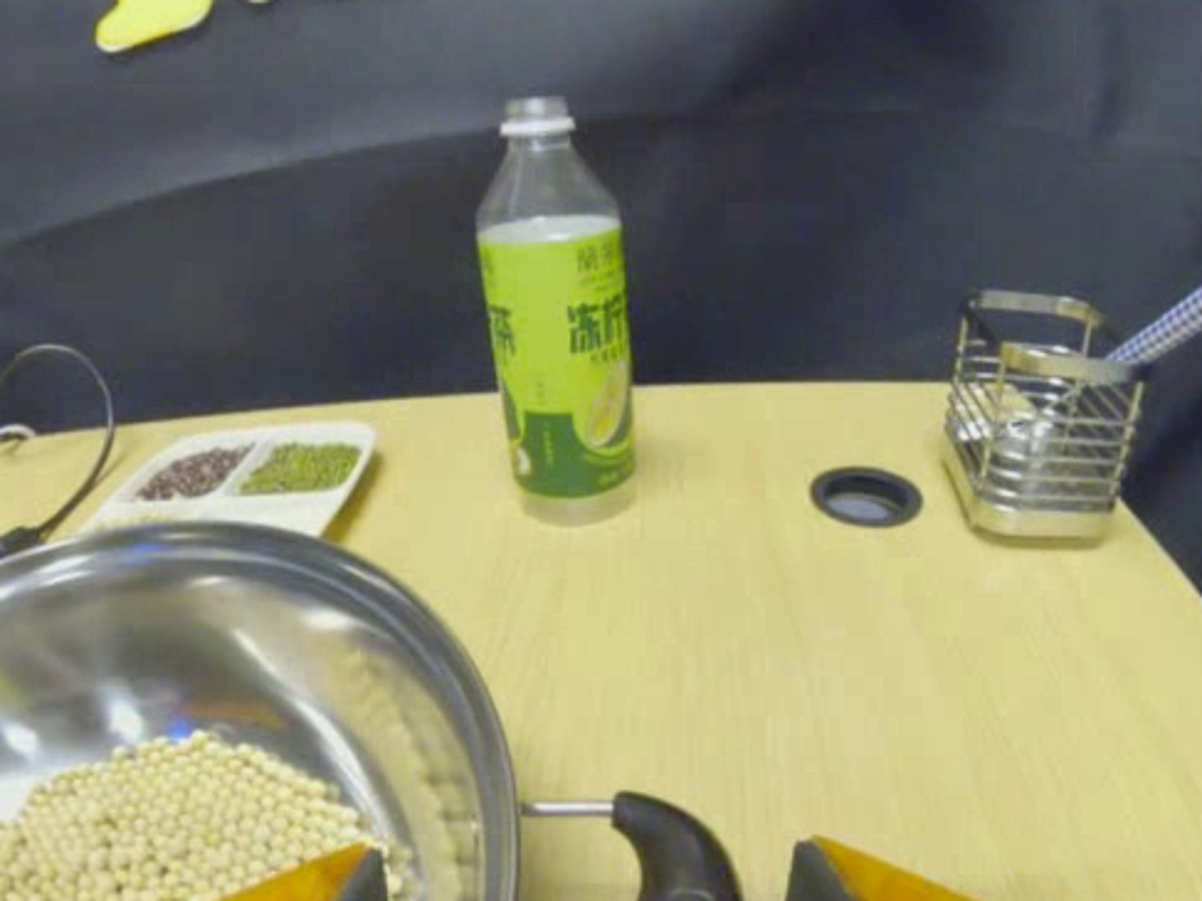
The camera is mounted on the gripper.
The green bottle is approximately 58 mm in width.
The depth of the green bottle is 299 mm.
